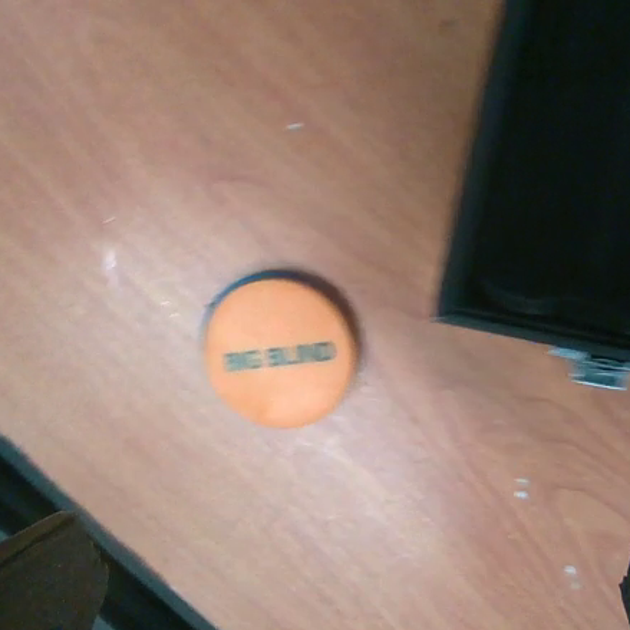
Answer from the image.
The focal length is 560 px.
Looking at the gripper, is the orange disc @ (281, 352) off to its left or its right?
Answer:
The orange disc @ (281, 352) is positioned to the gripper's left.
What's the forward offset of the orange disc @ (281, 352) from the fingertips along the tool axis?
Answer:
Depth-wise, along the approach, the orange disc @ (281, 352) lies in front of the fingers by 3.3 inches.
